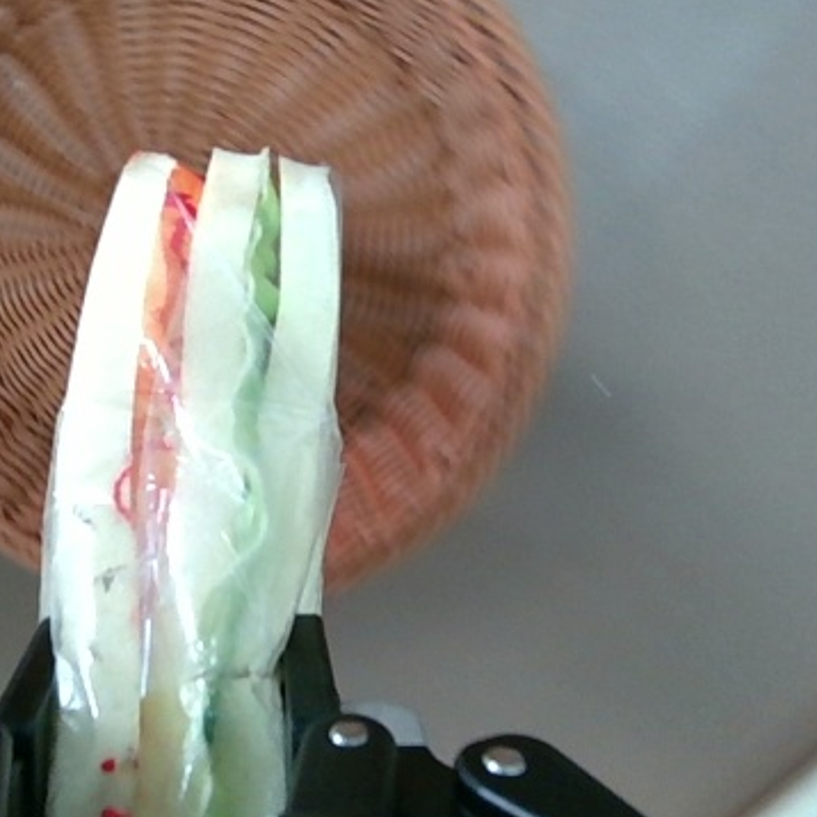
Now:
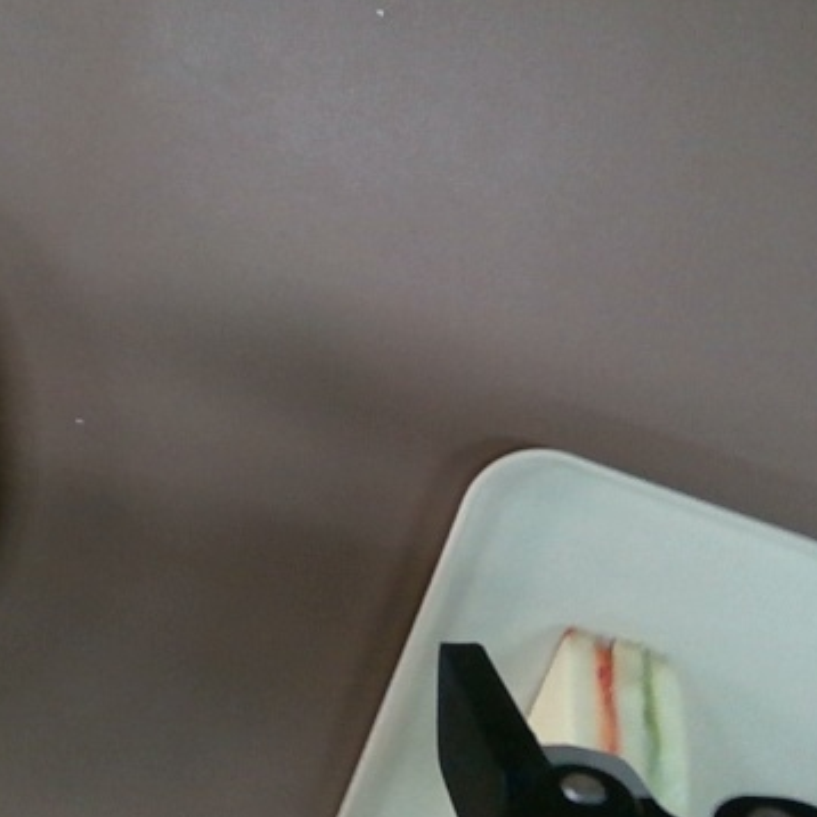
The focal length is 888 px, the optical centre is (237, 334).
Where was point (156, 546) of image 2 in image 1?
[629, 541]
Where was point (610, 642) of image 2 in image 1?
out of view
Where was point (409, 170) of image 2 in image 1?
out of view
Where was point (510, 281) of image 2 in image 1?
out of view
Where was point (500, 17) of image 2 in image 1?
out of view
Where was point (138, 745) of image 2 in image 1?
[516, 721]
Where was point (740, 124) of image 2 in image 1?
out of view
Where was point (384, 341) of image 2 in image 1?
out of view
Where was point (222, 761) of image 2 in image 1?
[601, 762]
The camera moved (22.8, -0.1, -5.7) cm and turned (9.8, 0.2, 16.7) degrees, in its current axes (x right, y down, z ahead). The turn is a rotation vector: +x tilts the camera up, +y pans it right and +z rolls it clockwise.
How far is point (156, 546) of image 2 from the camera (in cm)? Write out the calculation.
Same point in image 1: (629, 541)
Lens distortion: small
With the camera's turn undone = (629, 541) rotated by (-9.8, -0.2, -16.7) degrees = (710, 577)
Parallax in x = 710 - 156 = 554 px
Pixels from centre = 710 - 237 = 473 px
Depth = (focal length * move right - pixels from centre * move ahead) / parallax = (888 * 22.8 - 473 * (-5.7)) / 554 = (20246.4 - (-2696.1)) / 554 = 22942.5 / 554 = 41.4 cm
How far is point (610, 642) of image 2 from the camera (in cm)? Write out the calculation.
Same point in image 1: out of view, so can't triangulate
Depth by eye ≈ 38.0 cm
